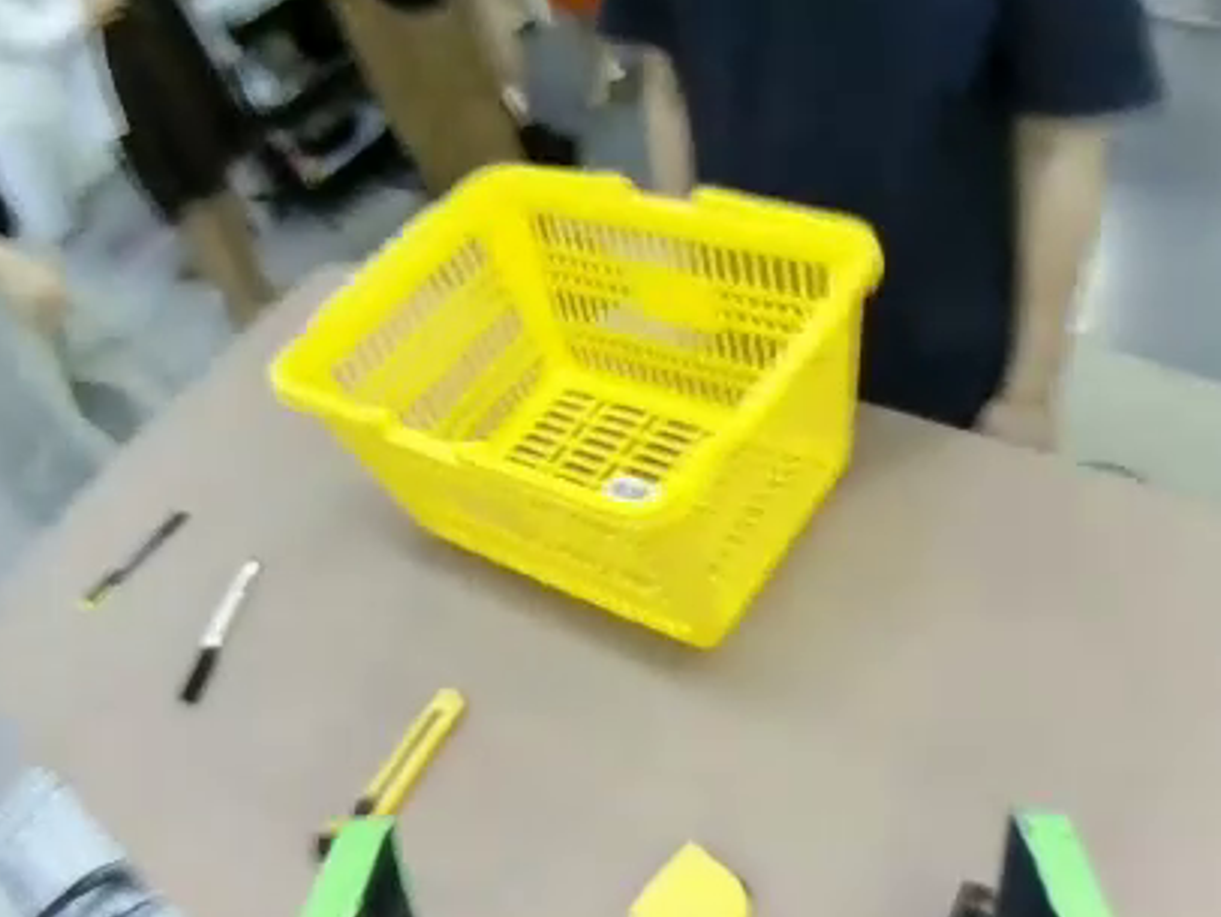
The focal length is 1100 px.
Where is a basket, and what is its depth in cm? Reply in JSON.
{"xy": [593, 374], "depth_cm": 90.1}
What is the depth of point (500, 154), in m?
2.221
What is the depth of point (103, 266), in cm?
320.8
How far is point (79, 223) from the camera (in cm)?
351.0
